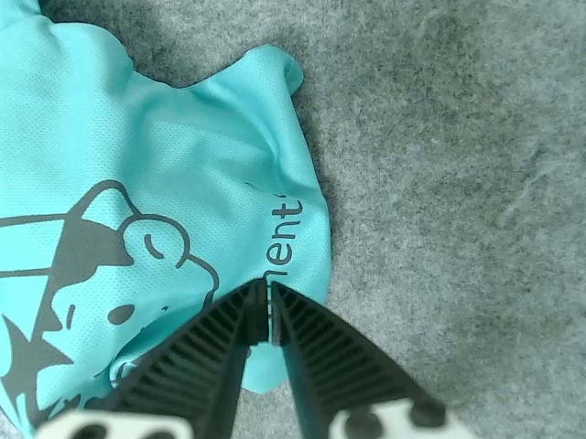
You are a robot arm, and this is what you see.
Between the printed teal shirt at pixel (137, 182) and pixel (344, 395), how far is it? ~118 millimetres.
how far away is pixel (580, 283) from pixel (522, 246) ~41 millimetres.
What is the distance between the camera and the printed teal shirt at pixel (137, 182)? ~162 millimetres.
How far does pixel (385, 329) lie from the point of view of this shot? ~248 millimetres.
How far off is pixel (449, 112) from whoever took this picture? ~220 millimetres.
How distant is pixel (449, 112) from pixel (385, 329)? ~129 millimetres.
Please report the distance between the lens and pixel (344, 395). ~82 millimetres.
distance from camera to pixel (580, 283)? ~237 millimetres.
